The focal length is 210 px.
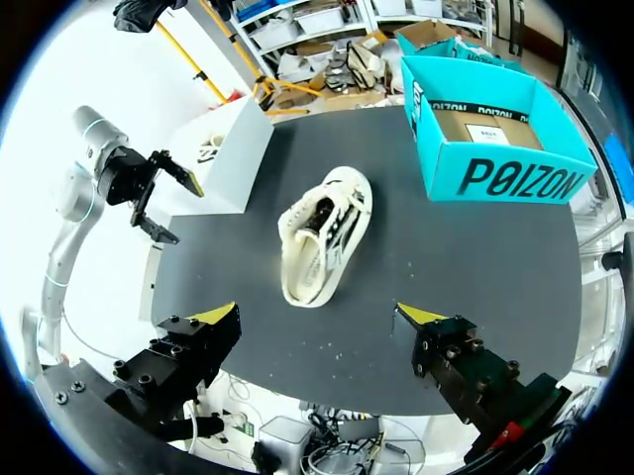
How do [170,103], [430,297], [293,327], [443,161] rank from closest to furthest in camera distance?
[443,161], [430,297], [293,327], [170,103]

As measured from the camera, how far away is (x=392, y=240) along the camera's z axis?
344 mm

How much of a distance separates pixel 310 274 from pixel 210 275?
0.275 meters

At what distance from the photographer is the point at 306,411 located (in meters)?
0.782

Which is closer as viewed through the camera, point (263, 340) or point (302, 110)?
point (263, 340)

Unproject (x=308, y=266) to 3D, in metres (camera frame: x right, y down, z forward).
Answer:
(-0.017, 0.052, 0.349)

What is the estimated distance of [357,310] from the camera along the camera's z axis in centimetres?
32.4

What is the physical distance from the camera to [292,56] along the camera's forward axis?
5.594 feet

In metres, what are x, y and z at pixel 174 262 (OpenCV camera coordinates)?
(-0.437, 0.083, 0.526)

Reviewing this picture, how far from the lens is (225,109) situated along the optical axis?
1.616 feet

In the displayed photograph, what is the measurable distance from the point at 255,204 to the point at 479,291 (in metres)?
0.499

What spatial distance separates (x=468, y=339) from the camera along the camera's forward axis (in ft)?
0.205

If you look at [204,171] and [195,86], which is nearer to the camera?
[204,171]

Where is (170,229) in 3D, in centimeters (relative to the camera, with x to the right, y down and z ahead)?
(-50.6, -2.2, 59.0)

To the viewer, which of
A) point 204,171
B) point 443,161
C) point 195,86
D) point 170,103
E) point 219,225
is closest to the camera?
point 443,161

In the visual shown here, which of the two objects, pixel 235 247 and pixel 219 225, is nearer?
pixel 235 247

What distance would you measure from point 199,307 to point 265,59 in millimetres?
2567

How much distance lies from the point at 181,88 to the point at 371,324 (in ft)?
7.028

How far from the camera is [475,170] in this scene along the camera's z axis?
0.233 meters

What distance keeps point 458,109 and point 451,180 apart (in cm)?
28.8

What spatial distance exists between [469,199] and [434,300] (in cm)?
19.3

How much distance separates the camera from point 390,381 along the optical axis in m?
0.262

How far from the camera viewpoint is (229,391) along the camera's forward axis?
3.435ft
